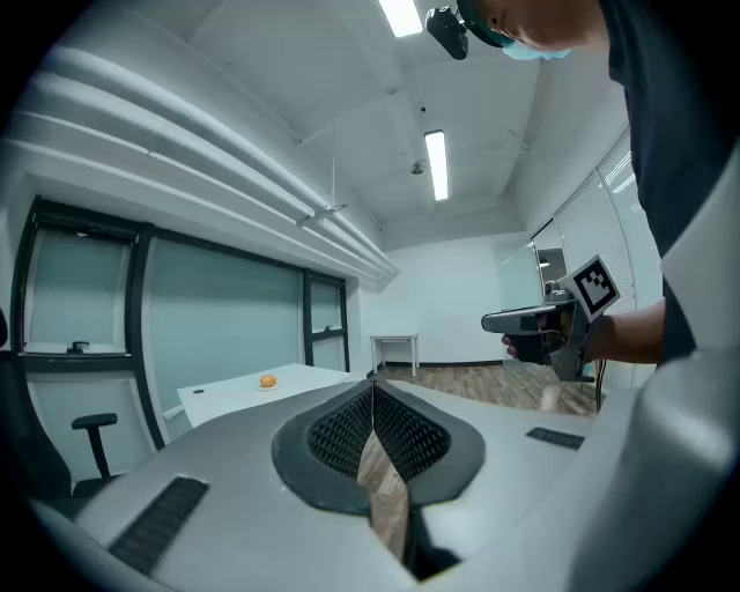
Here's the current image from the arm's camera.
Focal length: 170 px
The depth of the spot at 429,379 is 8.8ft.
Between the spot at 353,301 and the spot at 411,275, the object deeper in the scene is the spot at 411,275.
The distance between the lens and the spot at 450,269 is 10.8ft.
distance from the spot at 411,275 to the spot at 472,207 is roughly 6.6ft
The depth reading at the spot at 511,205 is 9.4ft.
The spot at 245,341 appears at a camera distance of 4.7ft.
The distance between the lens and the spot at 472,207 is 10.5ft.
